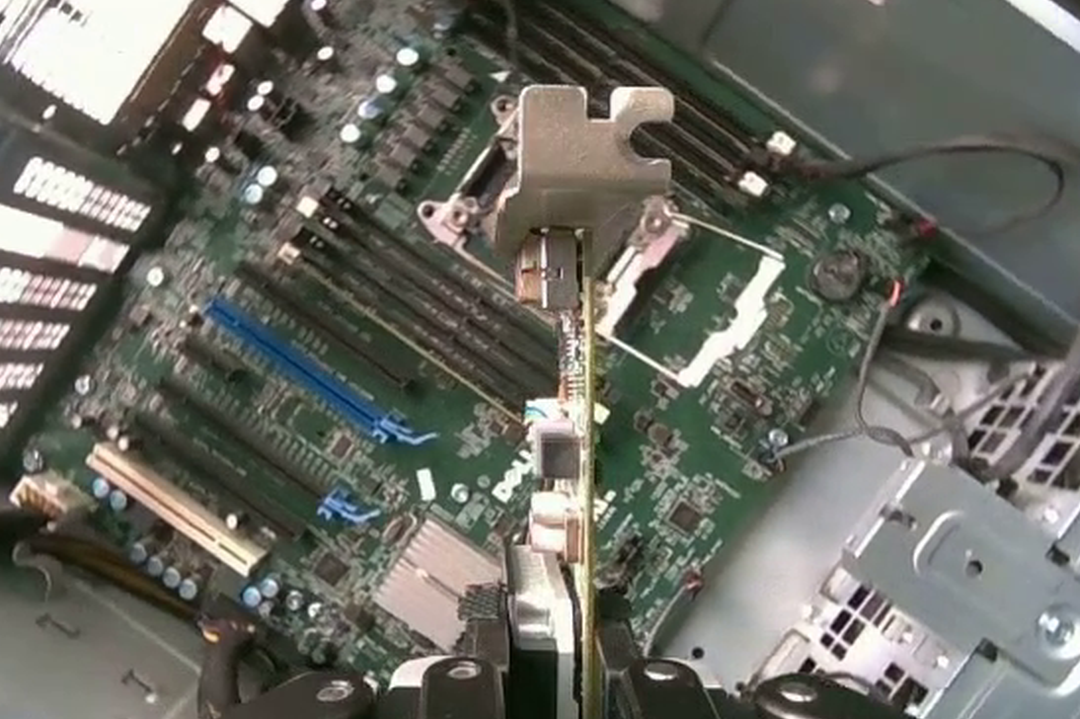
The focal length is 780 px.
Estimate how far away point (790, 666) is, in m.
0.351
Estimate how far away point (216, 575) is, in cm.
34.5
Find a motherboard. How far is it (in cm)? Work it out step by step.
Position in the image: (297, 429)
Opposite edges: (199, 177), (761, 509)
Apparent span = sqrt((761 - 199)**2 + (509 - 177)**2) = 653 px
Real span ~ 28.8 cm
Distance = focal length * real span / apparent span = 780 * 28.8 / 653 = 34.4 cm
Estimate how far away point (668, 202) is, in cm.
33.3
